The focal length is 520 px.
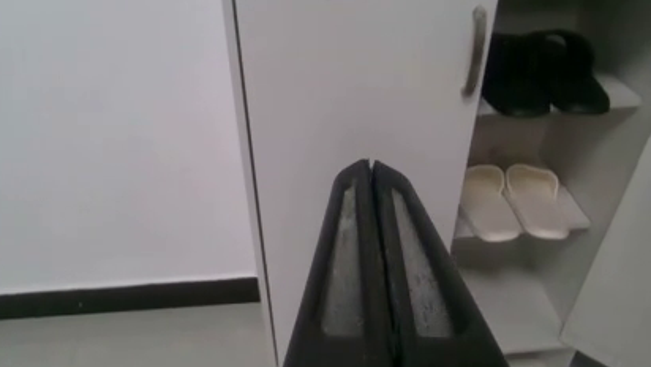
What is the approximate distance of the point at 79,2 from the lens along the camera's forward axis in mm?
682

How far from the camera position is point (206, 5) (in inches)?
27.47

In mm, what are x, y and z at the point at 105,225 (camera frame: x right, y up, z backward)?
(-379, -72, -898)

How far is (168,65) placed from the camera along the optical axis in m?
0.740

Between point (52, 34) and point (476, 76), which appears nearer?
point (476, 76)

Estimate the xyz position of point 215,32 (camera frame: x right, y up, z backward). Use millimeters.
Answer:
(-148, 204, -714)

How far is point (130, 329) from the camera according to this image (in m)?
0.985

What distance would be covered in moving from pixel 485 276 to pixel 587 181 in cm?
26.0

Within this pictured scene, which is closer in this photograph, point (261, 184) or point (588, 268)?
point (261, 184)

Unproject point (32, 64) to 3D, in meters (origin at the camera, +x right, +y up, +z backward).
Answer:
(-0.402, 0.164, -0.722)

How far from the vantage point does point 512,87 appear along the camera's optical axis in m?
0.624

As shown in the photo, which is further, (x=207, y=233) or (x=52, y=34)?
(x=207, y=233)

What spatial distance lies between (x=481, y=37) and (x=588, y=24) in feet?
1.159

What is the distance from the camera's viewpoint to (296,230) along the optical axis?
59.2cm

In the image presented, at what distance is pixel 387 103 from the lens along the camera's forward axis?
51.1cm

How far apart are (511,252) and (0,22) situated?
874 millimetres

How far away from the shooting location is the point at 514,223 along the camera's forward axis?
28.30 inches

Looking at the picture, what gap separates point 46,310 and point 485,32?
93.4 cm

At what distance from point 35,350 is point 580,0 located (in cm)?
108.7

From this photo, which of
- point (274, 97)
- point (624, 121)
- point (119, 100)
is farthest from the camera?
point (119, 100)

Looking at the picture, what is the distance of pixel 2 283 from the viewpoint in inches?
37.65

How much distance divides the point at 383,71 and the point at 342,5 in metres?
0.075

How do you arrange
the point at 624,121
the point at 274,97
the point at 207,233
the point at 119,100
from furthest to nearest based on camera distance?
the point at 207,233
the point at 119,100
the point at 624,121
the point at 274,97
